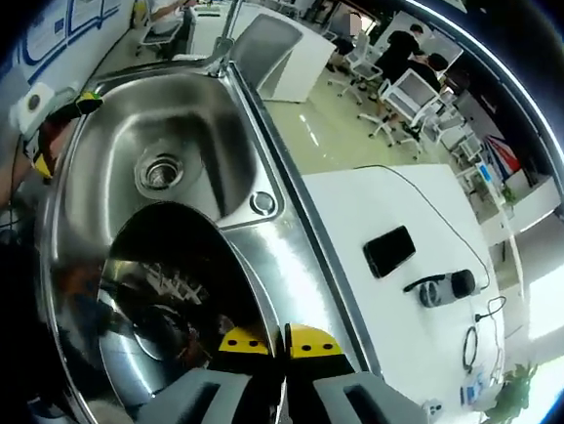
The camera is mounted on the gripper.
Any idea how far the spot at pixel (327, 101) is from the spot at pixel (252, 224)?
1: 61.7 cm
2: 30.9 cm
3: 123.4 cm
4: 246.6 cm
4
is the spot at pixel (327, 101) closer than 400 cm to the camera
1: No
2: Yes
2
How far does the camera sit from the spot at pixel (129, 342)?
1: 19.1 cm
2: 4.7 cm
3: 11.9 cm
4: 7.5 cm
3
